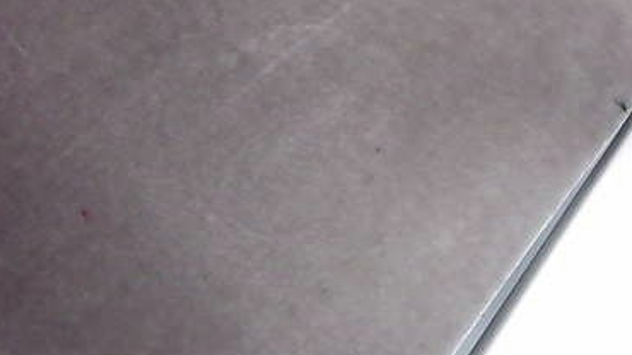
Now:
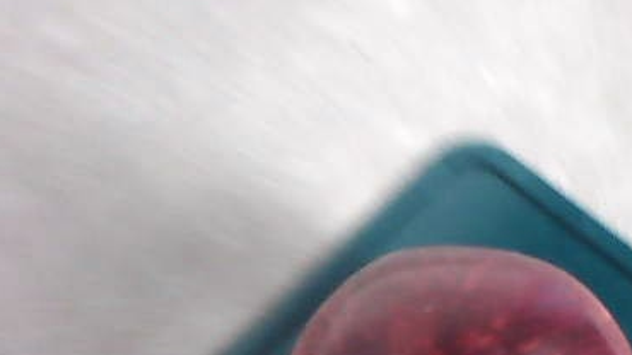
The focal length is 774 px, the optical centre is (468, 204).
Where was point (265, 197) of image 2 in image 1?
out of view
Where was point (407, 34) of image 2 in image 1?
out of view
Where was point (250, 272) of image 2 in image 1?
out of view
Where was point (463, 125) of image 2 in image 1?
out of view
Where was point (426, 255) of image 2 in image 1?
out of view
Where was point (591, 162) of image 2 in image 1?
out of view
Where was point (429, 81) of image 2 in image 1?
out of view
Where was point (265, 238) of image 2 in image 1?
out of view
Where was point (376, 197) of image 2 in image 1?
out of view
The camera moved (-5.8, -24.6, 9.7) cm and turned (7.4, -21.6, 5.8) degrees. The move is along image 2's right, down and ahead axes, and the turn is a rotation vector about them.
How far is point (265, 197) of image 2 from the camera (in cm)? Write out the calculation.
In image 1: out of view, so can't triangulate
Depth by eye ≈ 38.1 cm
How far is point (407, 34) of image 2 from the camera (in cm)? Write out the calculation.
In image 1: out of view, so can't triangulate
Depth by eye ≈ 43.8 cm
